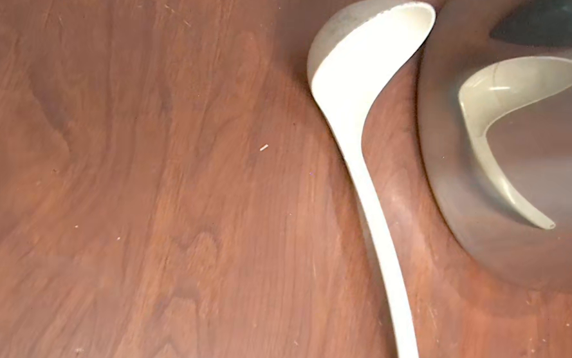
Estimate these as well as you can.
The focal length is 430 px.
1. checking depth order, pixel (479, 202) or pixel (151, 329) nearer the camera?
pixel (151, 329)
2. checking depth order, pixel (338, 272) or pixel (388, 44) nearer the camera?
pixel (388, 44)
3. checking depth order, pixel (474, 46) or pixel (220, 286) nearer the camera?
pixel (220, 286)
